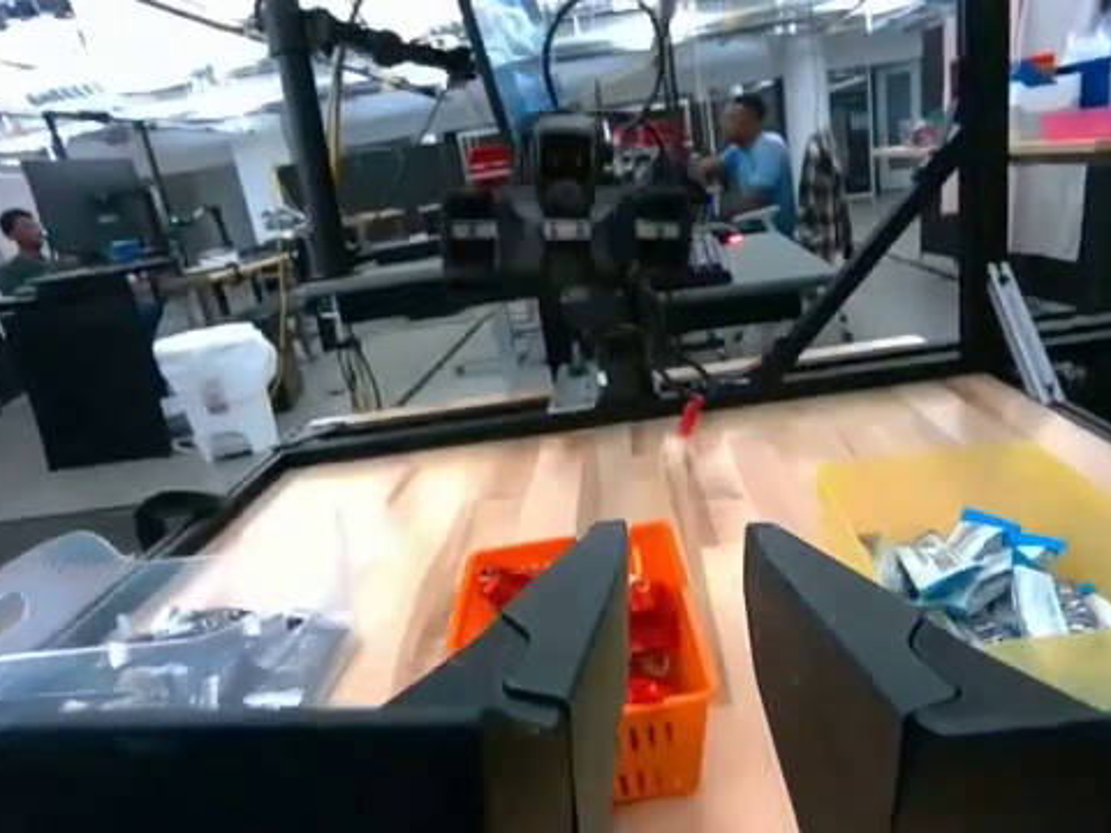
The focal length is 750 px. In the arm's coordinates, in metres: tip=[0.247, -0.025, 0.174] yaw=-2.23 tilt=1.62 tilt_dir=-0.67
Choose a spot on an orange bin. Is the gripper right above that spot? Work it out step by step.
Orange bin: at (663, 727)
Where the gripper would land: below the picture
Gap right in the picture ≈ -0.012 m
Gap up in the picture ≈ 0.140 m
Picture right, in the arm's axes = (cos(yaw), sin(yaw)) = (cos(-2.23), sin(-2.23)) = (-0.612, -0.790)
Picture up, in the arm's axes = (-sin(yaw), cos(yaw)) = (0.790, -0.612)
Move = gap right × picture right + gap up × picture up = -0.012 × (-0.612, -0.790) + 0.140 × (0.790, -0.612) = (0.118, -0.076) m
Goal = tip + move = (0.247, -0.025) + (0.118, -0.076) = (0.365, -0.101) m
Length of the move = √(0.118² + (-0.076)²) = 0.140 m
Lined up (within 0.02 m)? 0.140 ≥ 0.02, so no
